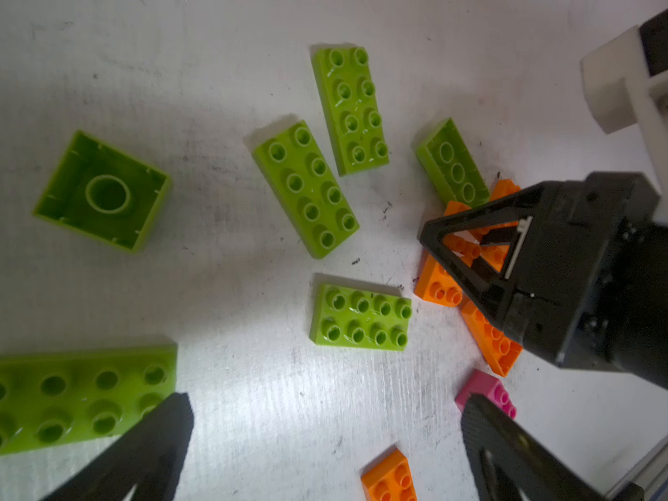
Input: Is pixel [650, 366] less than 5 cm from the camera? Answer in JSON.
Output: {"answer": false}
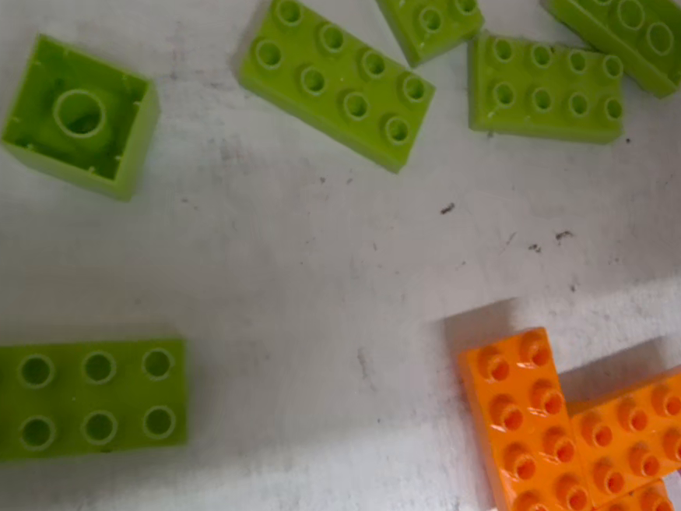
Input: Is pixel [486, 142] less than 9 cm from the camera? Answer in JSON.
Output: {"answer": false}
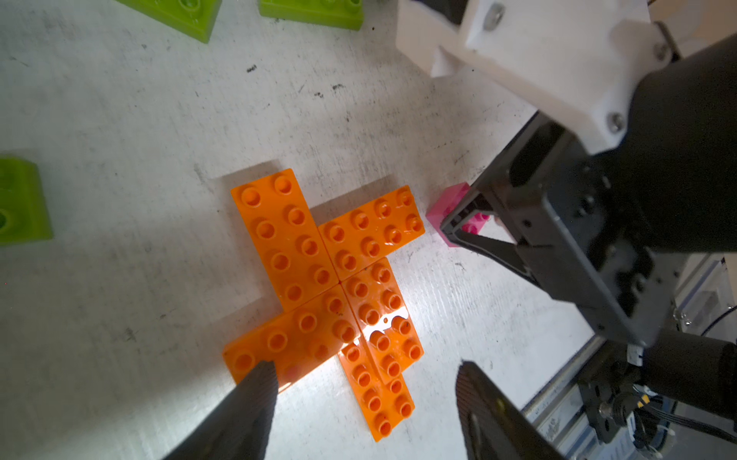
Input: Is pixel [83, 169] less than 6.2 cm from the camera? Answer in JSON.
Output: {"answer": false}
